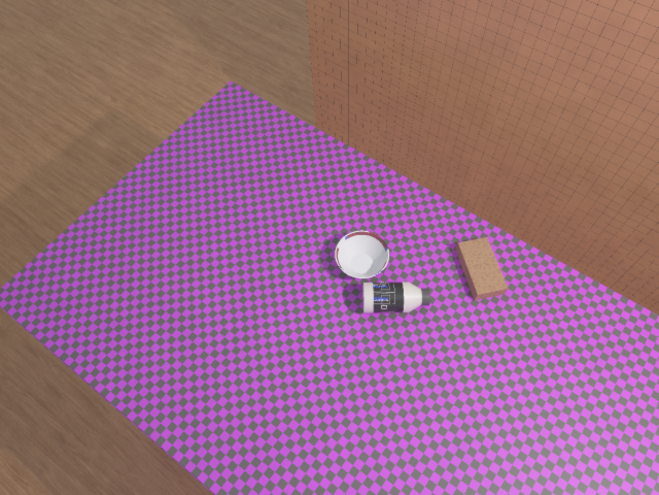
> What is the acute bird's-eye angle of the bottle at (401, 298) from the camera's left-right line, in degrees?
0
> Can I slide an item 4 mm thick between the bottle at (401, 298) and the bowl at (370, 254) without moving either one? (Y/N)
Y
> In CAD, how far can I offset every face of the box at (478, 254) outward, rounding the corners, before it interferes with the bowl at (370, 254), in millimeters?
128
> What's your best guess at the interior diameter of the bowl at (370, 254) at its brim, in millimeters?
91
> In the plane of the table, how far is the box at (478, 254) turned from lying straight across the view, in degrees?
78
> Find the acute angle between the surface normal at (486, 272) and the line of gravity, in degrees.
0
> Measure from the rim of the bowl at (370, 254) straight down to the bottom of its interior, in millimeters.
36
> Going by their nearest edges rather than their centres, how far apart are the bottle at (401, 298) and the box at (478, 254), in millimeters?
79
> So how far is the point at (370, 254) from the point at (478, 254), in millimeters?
191
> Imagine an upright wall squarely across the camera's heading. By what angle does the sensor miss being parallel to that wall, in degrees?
61
